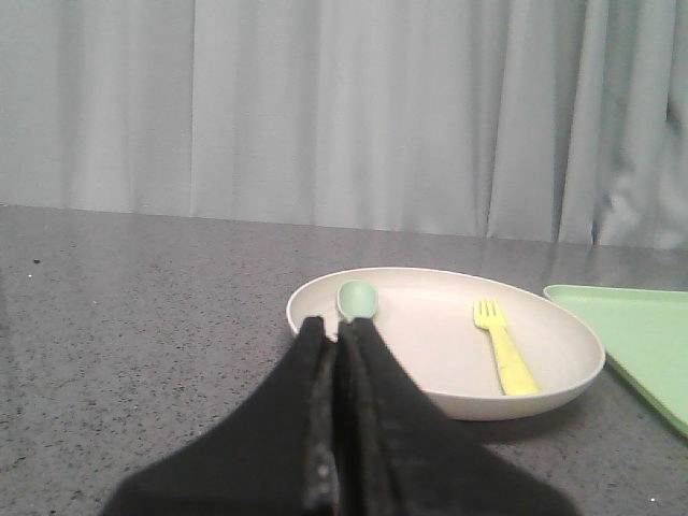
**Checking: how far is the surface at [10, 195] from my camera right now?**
Roughly 78 cm from the viewpoint.

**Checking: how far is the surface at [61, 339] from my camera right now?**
Roughly 38 cm from the viewpoint.

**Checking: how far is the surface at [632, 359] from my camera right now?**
Roughly 41 cm from the viewpoint.

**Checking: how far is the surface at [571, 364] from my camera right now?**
Roughly 37 cm from the viewpoint.

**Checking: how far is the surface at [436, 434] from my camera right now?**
Roughly 7 cm from the viewpoint.

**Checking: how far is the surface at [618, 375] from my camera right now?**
Roughly 39 cm from the viewpoint.

